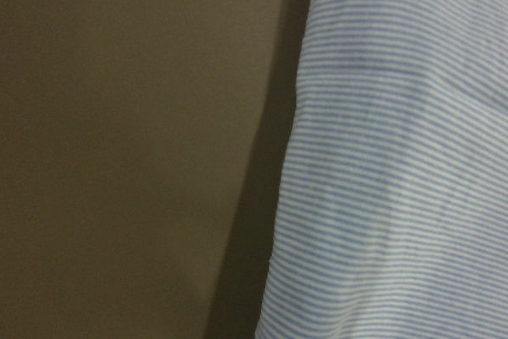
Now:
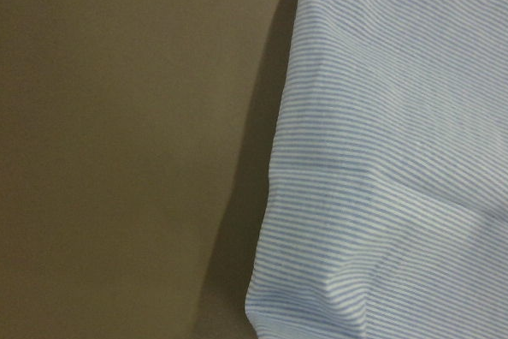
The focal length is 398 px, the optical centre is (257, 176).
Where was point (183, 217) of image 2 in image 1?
[192, 135]
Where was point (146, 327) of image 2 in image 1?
[151, 273]
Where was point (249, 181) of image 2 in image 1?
[274, 91]
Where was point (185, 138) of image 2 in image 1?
[191, 35]
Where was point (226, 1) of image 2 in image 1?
out of view
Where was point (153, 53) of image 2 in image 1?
out of view
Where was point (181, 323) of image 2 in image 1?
[194, 267]
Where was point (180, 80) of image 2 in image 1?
out of view
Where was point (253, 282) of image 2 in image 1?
[284, 212]
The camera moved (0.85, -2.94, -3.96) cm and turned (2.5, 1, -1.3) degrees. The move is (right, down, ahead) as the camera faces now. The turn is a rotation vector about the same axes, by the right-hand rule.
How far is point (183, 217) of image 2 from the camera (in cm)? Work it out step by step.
In image 1: (192, 135)
Lens distortion: small
Corrected for the turn = (192, 135) rotated by (-2.5, -1, 1.3) degrees = (186, 151)
Shift in y = 151 - 217 = -66 px
Pixels from centre = 151 - 176 = -25 px
Depth = (focal length · move down - pixels from centre · move ahead) / shift = (398 · (-2.94) - (-25) · (-3.96)) / (-66) = (-1170.12 - 99) / (-66) = -1269.12 / (-66) = 19.2 cm
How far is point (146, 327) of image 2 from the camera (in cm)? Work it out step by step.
In image 1: (151, 273)
Lens distortion: small
Corrected for the turn = (151, 273) rotated by (-2.5, -1, 1.3) degrees = (140, 290)
Shift in y = 290 - 327 = -37 px
Pixels from centre = 290 - 176 = 114 px
Depth = (focal length · move down - pixels from centre · move ahead) / shift = (398 · (-2.94) - 114 · (-3.96)) / (-37) = (-1170.12 - (-451.44)) / (-37) = -718.68 / (-37) = 19.4 cm
